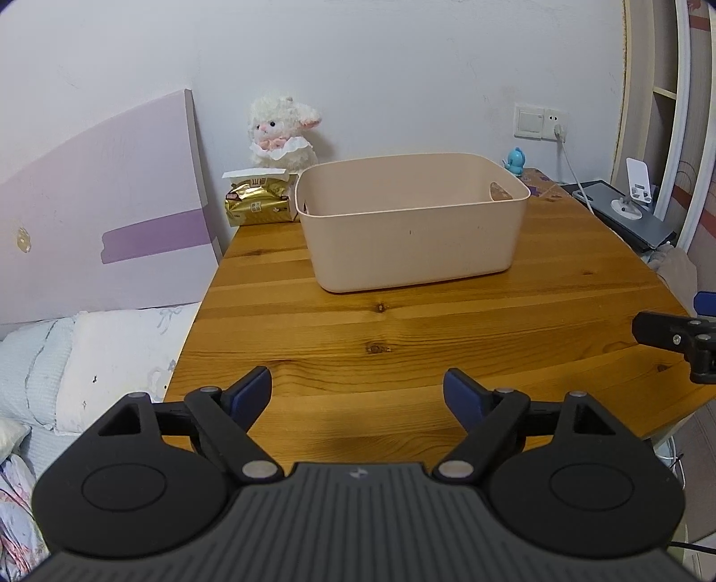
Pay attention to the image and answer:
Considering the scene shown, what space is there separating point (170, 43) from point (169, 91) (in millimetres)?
129

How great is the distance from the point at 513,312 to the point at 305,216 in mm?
271

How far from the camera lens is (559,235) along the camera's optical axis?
0.514 metres

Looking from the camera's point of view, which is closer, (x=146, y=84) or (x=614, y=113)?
(x=146, y=84)

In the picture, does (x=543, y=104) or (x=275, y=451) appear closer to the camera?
(x=275, y=451)

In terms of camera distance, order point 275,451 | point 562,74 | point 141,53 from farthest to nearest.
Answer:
point 562,74 → point 141,53 → point 275,451

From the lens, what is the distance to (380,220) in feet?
1.144

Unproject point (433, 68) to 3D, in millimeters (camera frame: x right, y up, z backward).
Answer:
(171, 517, -636)

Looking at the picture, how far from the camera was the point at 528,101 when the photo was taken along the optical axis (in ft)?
2.229

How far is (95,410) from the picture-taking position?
61.8cm

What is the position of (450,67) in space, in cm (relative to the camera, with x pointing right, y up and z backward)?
(21.3, 52.4, -63.5)

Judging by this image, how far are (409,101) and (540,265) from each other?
0.496 metres

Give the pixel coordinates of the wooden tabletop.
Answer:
(425, 323)

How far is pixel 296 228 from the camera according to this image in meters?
0.589

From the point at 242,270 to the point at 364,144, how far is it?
452 millimetres

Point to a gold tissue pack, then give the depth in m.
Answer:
(259, 201), 0.592 m

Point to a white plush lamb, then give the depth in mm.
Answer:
(281, 132), 618 mm

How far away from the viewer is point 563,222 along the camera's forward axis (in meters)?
0.548

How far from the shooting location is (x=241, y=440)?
70 millimetres

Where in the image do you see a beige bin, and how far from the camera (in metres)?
[412,223], 0.356 metres

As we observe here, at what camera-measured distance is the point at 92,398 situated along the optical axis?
0.641m
